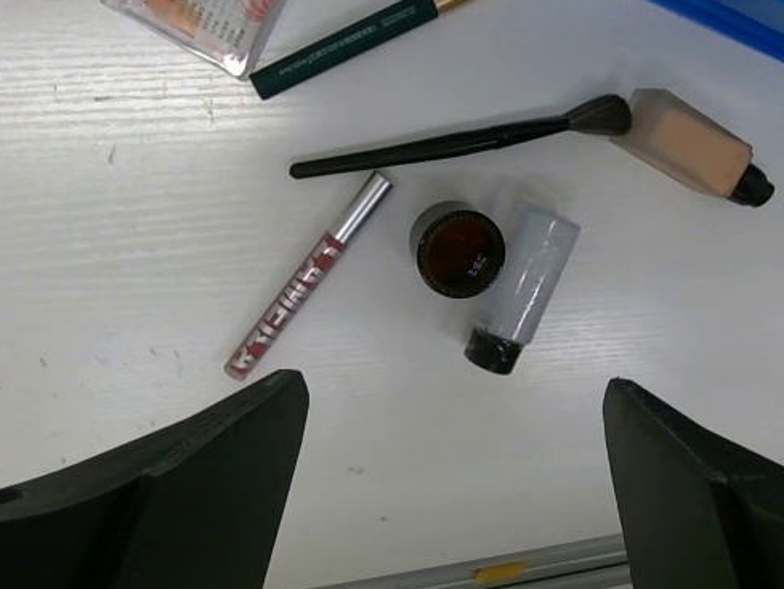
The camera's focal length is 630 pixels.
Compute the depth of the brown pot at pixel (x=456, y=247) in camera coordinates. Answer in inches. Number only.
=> 12.4
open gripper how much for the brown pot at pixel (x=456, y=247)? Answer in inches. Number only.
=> 2.0
